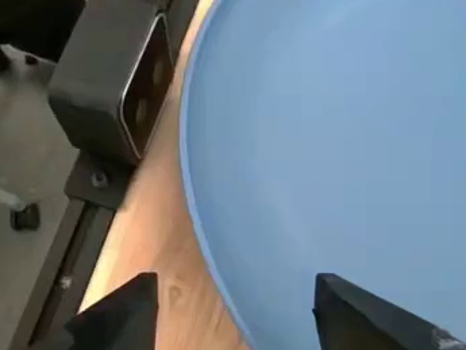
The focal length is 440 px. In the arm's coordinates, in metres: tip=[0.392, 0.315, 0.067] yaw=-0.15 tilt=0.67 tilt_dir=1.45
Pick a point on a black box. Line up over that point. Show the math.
Black box: pixel (110, 72)
Going straight down, the gripper lands at: (225, 308)
Error right in the picture: about -0.039 m
Error up in the picture: about 0.070 m
Picture right, in the arm's axes = (cos(yaw), sin(yaw)) = (cos(-0.15), sin(-0.15)) = (0.989, -0.149)
Picture up, in the arm's axes = (-sin(yaw), cos(yaw)) = (0.149, 0.989)
Move = error right * picture right + error up * picture up = -0.039 * (0.989, -0.149) + 0.070 * (0.149, 0.989) = (-0.028, 0.075) m
Goal = tip + move = (0.392, 0.315) + (-0.028, 0.075) = (0.364, 0.390) m
Distance to move = sqrt((-0.028)^2 + 0.075^2) = 0.080 m
Lined up to begin with (within 0.02 m)? 0.080 >= 0.02, so no
